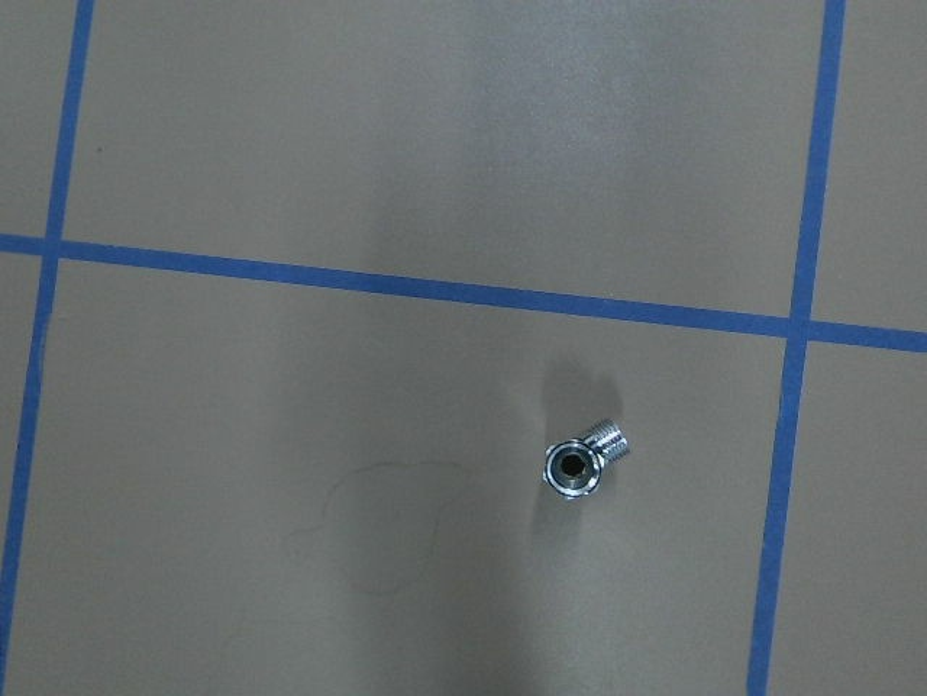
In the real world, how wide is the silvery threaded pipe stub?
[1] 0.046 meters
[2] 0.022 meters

[2] 0.022 meters

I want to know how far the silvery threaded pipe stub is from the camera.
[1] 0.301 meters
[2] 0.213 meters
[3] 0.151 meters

[1] 0.301 meters

